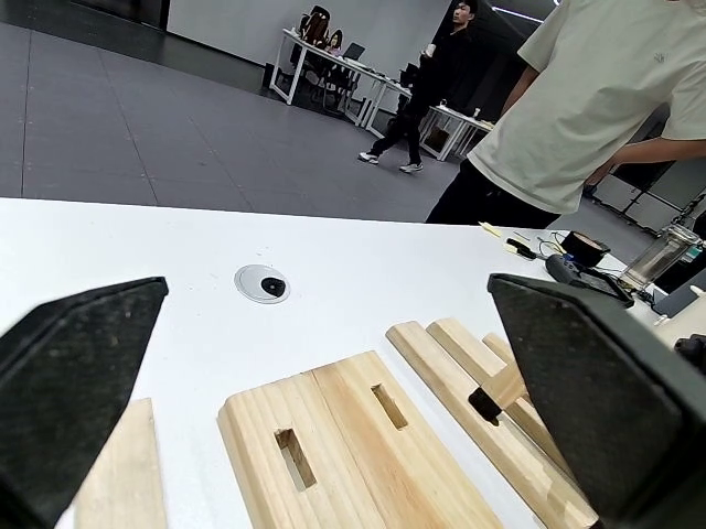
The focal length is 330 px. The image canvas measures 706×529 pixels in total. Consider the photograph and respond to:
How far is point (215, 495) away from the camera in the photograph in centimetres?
19.1

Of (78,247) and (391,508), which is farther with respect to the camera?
(78,247)

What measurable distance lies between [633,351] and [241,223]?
431 millimetres

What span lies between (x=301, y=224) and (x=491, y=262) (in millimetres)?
435

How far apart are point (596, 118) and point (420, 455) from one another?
3.614ft

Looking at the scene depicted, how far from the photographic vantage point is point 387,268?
19.75 inches

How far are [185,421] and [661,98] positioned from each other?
50.45 inches

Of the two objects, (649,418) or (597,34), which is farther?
(597,34)

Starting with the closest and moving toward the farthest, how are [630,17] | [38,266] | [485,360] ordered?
[38,266] < [485,360] < [630,17]

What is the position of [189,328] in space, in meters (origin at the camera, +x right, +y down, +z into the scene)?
(-0.134, 0.041, 0.278)

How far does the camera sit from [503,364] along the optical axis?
1.267ft

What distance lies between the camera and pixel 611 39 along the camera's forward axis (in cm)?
86.8

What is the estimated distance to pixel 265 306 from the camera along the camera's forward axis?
333 millimetres

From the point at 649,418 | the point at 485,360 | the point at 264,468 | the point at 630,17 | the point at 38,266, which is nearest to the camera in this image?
the point at 649,418

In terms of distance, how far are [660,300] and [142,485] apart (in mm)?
1296

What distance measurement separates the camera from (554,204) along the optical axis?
3.504ft

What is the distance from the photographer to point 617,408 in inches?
2.15

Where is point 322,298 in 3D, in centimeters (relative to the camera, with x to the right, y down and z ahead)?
(-3.2, 2.2, 38.1)

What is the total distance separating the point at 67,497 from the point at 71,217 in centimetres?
35.1

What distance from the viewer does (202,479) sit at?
194 millimetres

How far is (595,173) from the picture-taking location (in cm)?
104.4

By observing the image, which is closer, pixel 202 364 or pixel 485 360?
pixel 202 364

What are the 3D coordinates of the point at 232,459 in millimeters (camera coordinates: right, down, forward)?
(-73, 111, 207)
